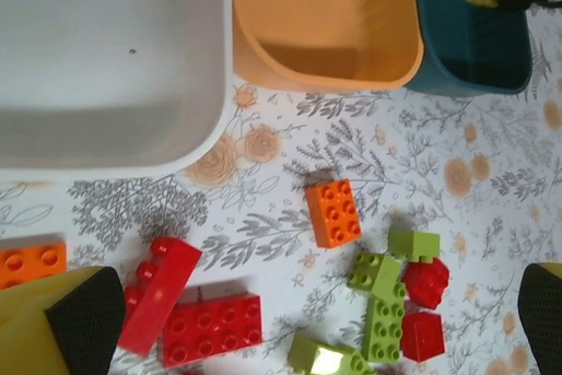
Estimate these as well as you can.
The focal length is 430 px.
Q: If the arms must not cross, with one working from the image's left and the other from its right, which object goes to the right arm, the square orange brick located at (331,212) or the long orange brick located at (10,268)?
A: the square orange brick
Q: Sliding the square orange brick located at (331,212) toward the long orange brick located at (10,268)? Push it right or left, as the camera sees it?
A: left
